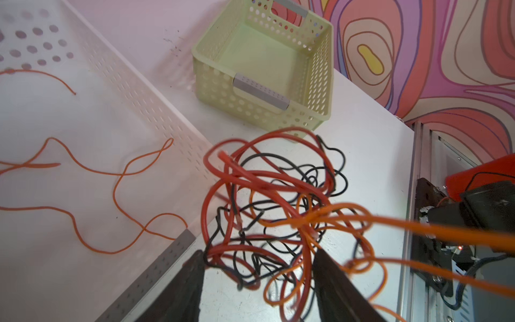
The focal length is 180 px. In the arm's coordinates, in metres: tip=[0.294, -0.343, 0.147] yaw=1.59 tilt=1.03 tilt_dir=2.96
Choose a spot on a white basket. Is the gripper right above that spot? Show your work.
White basket: pixel (61, 282)
Where the gripper would land: (219, 267)
Offset right in the image ≈ -0.140 m
Offset up in the image ≈ -0.010 m
Image right, in the arm's axes = (cos(yaw), sin(yaw)) = (cos(1.59), sin(1.59)) = (-0.019, 1.000)
Image up, in the arm's axes = (-sin(yaw), cos(yaw)) = (-1.000, -0.019)
Move = offset right × image right + offset up × image up = -0.140 × (-0.019, 1.000) + (-0.010) × (-1.000, -0.019) = (0.013, -0.140) m
Target = tip + move = (0.294, -0.343) + (0.013, -0.140) = (0.307, -0.483) m
Length of the move = √(0.013² + (-0.140)²) = 0.141 m
Lined up (within 0.02 m)? 0.141 ≥ 0.02, so no
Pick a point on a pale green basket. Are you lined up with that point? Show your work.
Pale green basket: pixel (263, 61)
Where the gripper would land: (219, 267)
Offset right in the image ≈ 0.057 m
Offset up in the image ≈ 0.377 m
Image right, in the arm's axes = (cos(yaw), sin(yaw)) = (cos(1.59), sin(1.59)) = (-0.019, 1.000)
Image up, in the arm's axes = (-sin(yaw), cos(yaw)) = (-1.000, -0.019)
Move = offset right × image right + offset up × image up = 0.057 × (-0.019, 1.000) + 0.377 × (-1.000, -0.019) = (-0.378, 0.050) m
Target = tip + move = (0.294, -0.343) + (-0.378, 0.050) = (-0.084, -0.293) m
Length of the move = √((-0.378)² + 0.050²) = 0.381 m
Lined up (within 0.02 m)? 0.381 ≥ 0.02, so no
